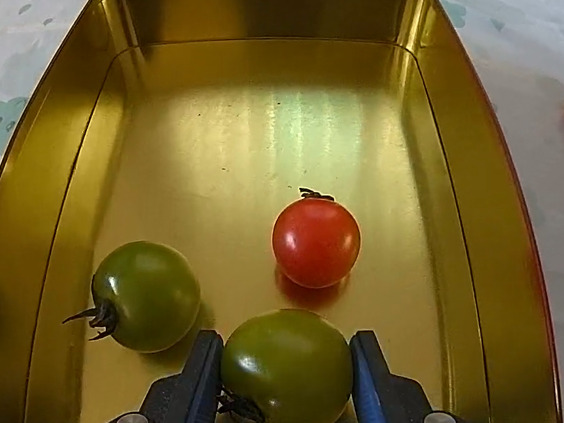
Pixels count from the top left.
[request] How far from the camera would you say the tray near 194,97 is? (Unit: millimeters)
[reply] Approx. 207 mm
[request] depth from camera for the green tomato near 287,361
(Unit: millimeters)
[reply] Approx. 106 mm
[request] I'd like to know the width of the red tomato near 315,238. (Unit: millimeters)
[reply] Approx. 31 mm
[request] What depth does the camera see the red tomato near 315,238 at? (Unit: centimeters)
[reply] Approx. 14.2 cm
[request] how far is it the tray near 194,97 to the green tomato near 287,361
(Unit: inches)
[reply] Approx. 5.9 in
